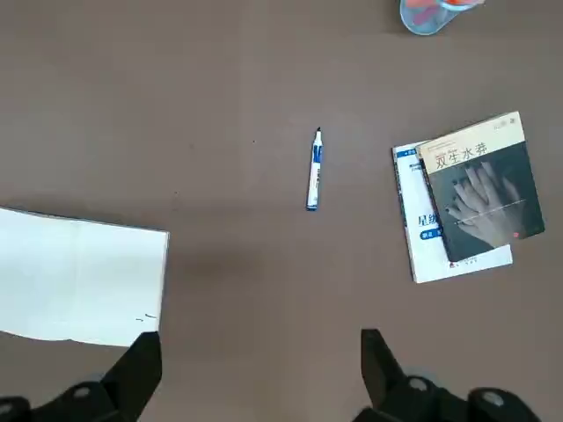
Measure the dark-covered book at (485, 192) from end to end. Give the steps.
Physical size ≈ 20.8 cm
Endpoints: (467, 128), (501, 245)
Size in the image = √((501 - 467)² + (245 - 128)²) = 122 px
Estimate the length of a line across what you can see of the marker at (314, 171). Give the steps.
Physical size ≈ 13.7 cm
Endpoints: (311, 210), (319, 127)
Size in the image = √((319 - 311)² + (210 - 127)²) = 83 px
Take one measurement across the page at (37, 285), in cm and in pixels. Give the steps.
Physical size ≈ 21.2 cm
Endpoints: (37, 215), (37, 338)
Size in the image = 338 - 215 = 123 px
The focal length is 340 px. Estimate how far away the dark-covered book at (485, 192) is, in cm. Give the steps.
Distance from the camera = focal length × physical size / size in the image = 340 × 20.8 / 122 = 58.0 cm
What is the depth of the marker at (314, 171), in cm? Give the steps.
Distance from the camera = focal length × physical size / size in the image = 340 × 13.7 / 83 = 56.1 cm
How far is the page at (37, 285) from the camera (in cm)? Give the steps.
Distance from the camera = focal length × physical size / size in the image = 340 × 21.2 / 123 = 58.6 cm
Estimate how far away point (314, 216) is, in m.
0.580
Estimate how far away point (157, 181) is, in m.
0.564
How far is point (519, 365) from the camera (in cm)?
62.5
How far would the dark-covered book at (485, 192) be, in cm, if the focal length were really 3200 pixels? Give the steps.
Distance from the camera = focal length × physical size / size in the image = 3200 × 20.8 / 122 = 545.6 cm
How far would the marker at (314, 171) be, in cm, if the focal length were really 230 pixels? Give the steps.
Distance from the camera = focal length × physical size / size in the image = 230 × 13.7 / 83 = 38.0 cm
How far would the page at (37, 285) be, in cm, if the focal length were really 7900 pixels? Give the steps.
Distance from the camera = focal length × physical size / size in the image = 7900 × 21.2 / 123 = 1361.6 cm
